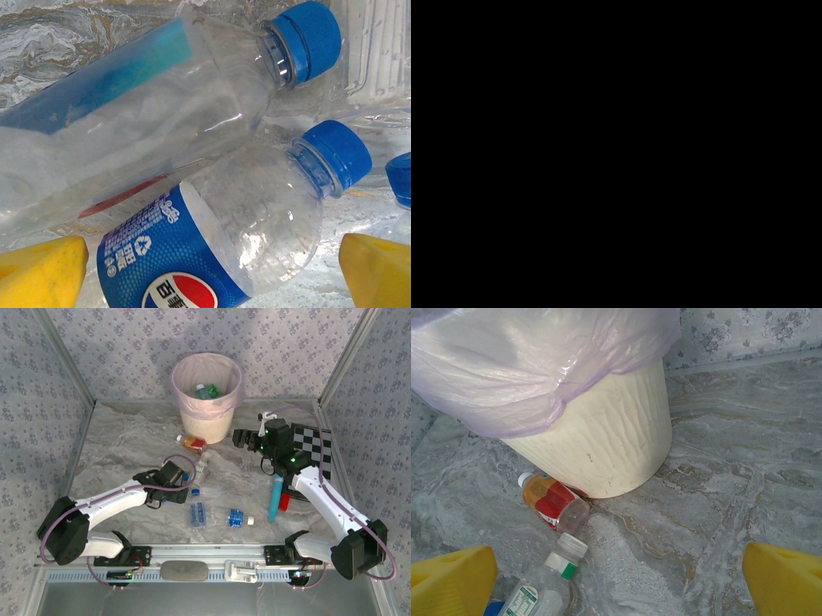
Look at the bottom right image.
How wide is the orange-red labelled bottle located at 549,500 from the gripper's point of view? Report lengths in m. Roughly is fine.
0.05 m.
